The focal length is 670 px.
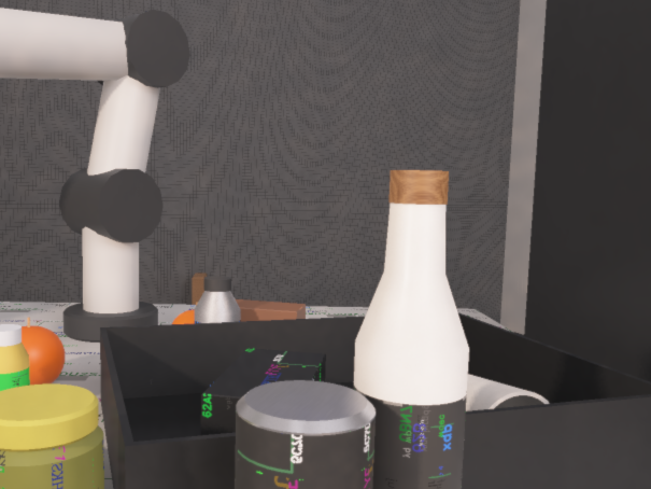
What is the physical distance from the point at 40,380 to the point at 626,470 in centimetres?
52.7

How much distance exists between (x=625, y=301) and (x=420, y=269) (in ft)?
2.210

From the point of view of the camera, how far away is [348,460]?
0.295m

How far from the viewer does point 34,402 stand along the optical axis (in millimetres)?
325

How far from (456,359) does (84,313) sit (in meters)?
0.671

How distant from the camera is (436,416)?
1.123 feet

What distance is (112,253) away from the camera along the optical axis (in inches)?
35.09

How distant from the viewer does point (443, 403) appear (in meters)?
0.343

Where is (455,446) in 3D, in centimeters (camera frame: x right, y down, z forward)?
(6.7, 10.4, 35.2)

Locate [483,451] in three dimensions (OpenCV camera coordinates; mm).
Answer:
(104, 137, 455)

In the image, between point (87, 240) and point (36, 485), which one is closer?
point (36, 485)

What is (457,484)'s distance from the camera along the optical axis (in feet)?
1.175

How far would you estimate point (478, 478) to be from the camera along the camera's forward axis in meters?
0.456

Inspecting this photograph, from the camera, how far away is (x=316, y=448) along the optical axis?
11.34 inches

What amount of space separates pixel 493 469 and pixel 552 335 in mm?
719
